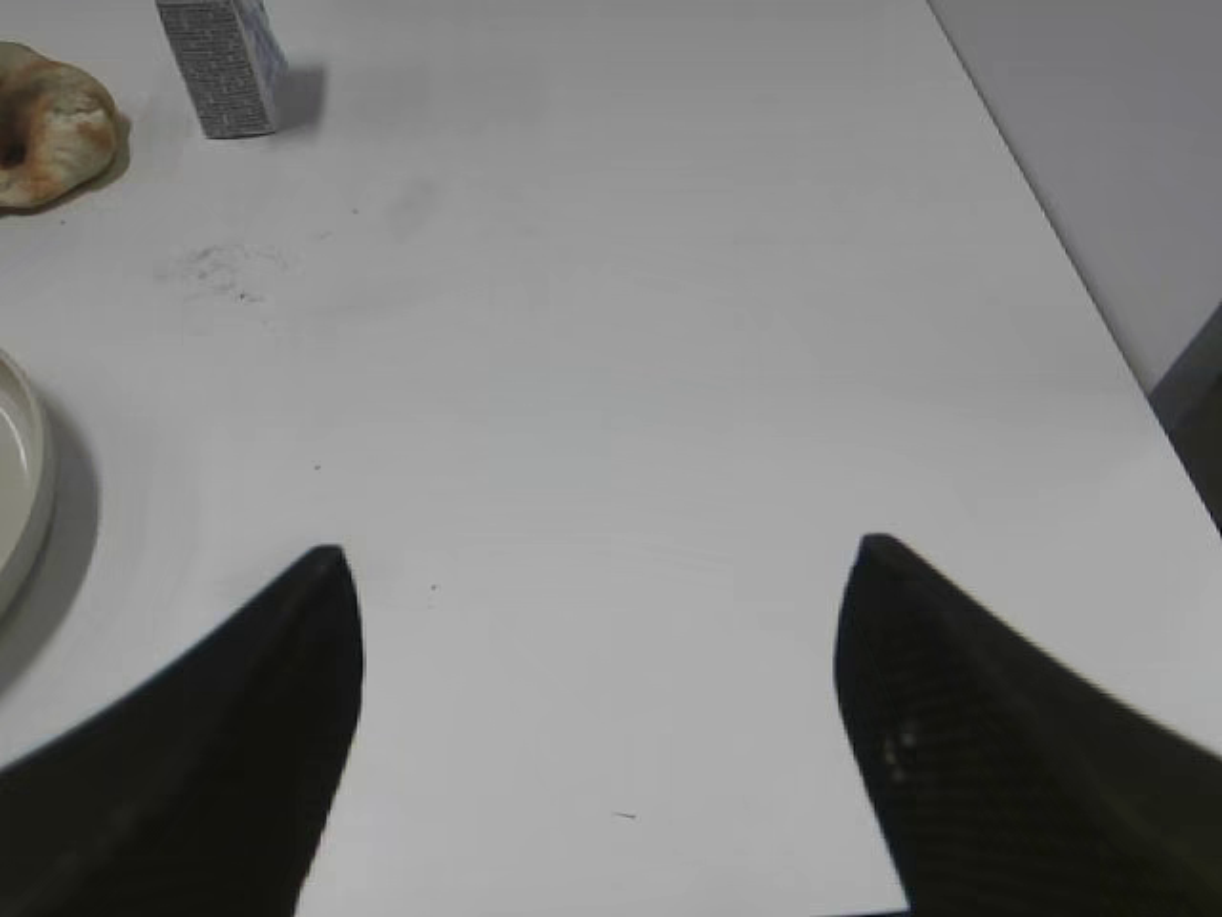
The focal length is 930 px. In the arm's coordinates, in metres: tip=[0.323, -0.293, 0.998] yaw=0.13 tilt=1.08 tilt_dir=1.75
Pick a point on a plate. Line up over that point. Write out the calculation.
Plate: at (18, 488)
Where the gripper would land: (661, 912)
Offset right in the image ≈ -0.240 m
Offset up in the image ≈ 0.152 m
Image right, in the arm's axes = (cos(yaw), sin(yaw)) = (cos(0.13), sin(0.13)) = (0.992, 0.130)
Image up, in the arm's axes = (-sin(yaw), cos(yaw)) = (-0.130, 0.992)
Move = offset right × image right + offset up × image up = -0.240 × (0.992, 0.130) + 0.152 × (-0.130, 0.992) = (-0.258, 0.120) m
Target = tip + move = (0.323, -0.293) + (-0.258, 0.120) = (0.065, -0.173) m
Distance to move = √((-0.258)² + 0.120²) = 0.285 m
Lined up to begin with (within 0.02 m)? 0.285 ≥ 0.02, so no
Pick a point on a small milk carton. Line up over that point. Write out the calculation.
Small milk carton: at (224, 62)
Where the gripper would land: (661, 912)
Offset right in the image ≈ -0.195 m
Offset up in the image ≈ 0.376 m
Image right, in the arm's axes = (cos(yaw), sin(yaw)) = (cos(0.13), sin(0.13)) = (0.992, 0.130)
Image up, in the arm's axes = (-sin(yaw), cos(yaw)) = (-0.130, 0.992)
Move = offset right × image right + offset up × image up = -0.195 × (0.992, 0.130) + 0.376 × (-0.130, 0.992) = (-0.242, 0.348) m
Target = tip + move = (0.323, -0.293) + (-0.242, 0.348) = (0.081, 0.055) m
Distance to move = √((-0.242)² + 0.348²) = 0.424 m
Lined up to begin with (within 0.02 m)? 0.424 ≥ 0.02, so no
